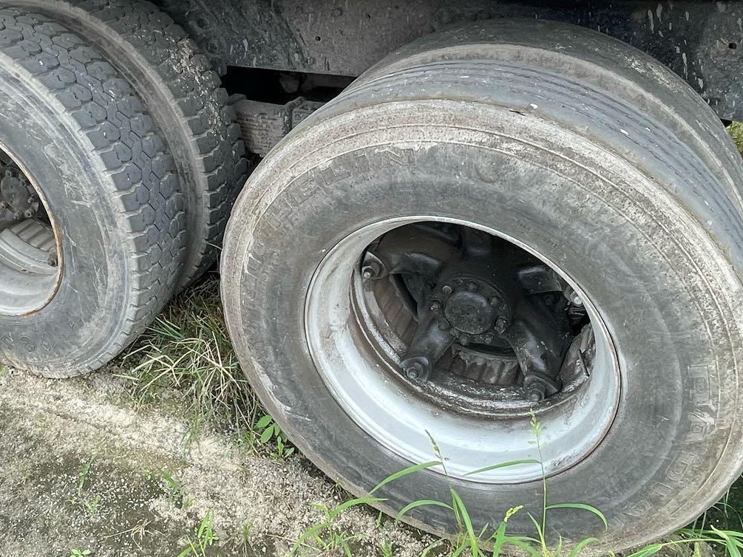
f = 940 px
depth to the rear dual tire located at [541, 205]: 143 cm.
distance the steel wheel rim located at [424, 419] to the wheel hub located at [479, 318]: 23 cm.
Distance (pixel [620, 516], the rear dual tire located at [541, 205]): 59 cm.
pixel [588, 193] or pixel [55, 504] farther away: Pixel [55, 504].
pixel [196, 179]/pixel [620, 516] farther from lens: Pixel [196, 179].
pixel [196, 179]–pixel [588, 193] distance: 95 cm.
